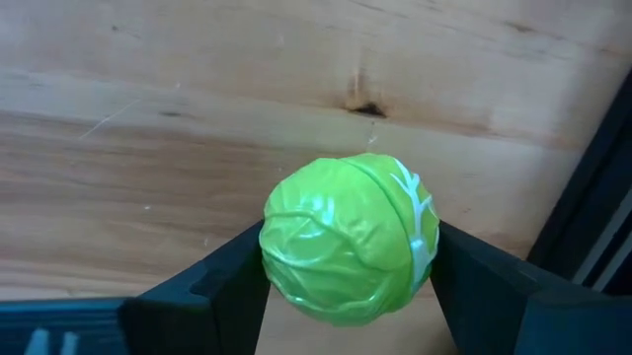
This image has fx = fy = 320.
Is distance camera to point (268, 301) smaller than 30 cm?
Yes
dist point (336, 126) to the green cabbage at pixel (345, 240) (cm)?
4.4 cm
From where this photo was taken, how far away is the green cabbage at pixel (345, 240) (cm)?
7.6 cm
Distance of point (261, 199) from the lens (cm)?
11.3 cm
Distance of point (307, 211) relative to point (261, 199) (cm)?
3.8 cm
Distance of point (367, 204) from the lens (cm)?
7.8 cm
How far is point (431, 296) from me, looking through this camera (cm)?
15.3 cm
